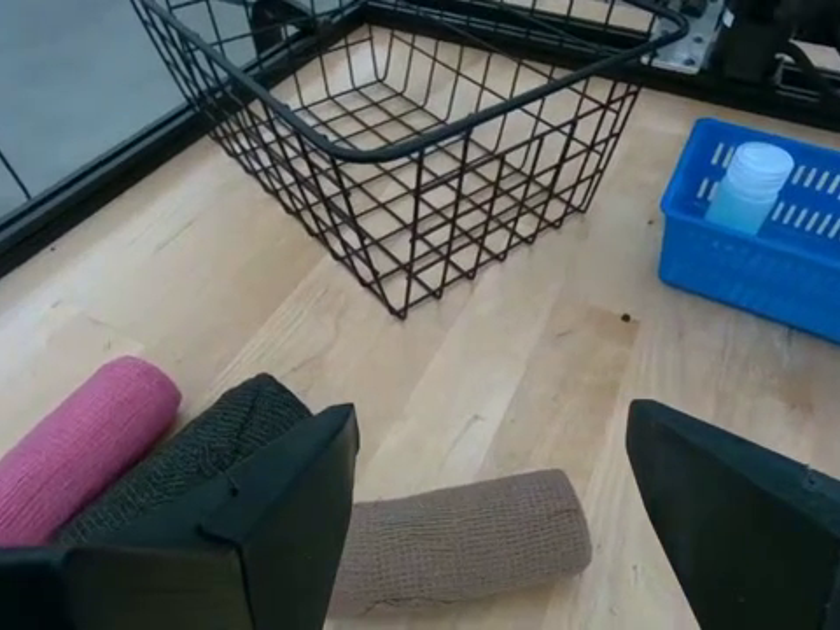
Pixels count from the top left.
How should I move — left/right, up/down — so the gripper aims at the pink roll at (44, 459) (centimeters)? Reply in plain English.
I'd say 16.4 centimeters left and 6.9 centimeters down.

lateral delta fingertips to the brown oblong fabric roll at (464, 536)
Report lengths in centimeters. Reply in plain English.
Looks like 0.2 centimeters left.

How big is the gap between the gripper tips and the black roll at (186, 457) (centimeters)? Reply in plain English.
16.5 centimeters away.

In the wrist cam view, is the brown oblong fabric roll at (464, 536) up or down from where the gripper points, and by how much (centimeters)? Reply in plain English.
Shift 9.0 centimeters down to line up.

